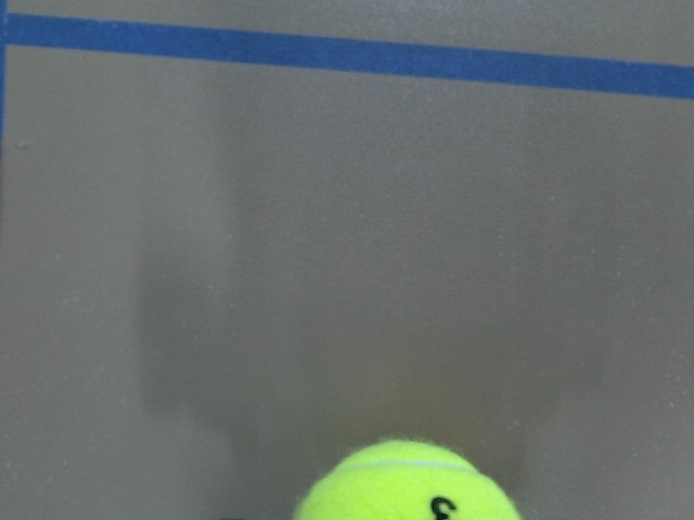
**Question:** The point at (683, 372) vs the tennis ball located at (402, 481): is the first one farther from the camera? True or false?
**Answer:** true

**Question:** What's the distance from my viewpoint to the point at (419, 502)?
**Answer:** approx. 5.0 in

**Question:** How far is it from the tennis ball located at (402, 481) over to the point at (372, 212)?
**Answer:** approx. 3.3 in

**Question:** What's the range from the camera to the point at (211, 356)?
**Answer:** approx. 7.0 in

**Question:** distance from the point at (139, 289) to the point at (211, 356)?
**Answer:** approx. 1.4 in

**Question:** Looking at this photo, what's the depth of the point at (383, 306)?
**Answer:** approx. 6.9 in

**Question:** What depth does the camera see the point at (372, 212) at?
**Answer:** approx. 6.8 in

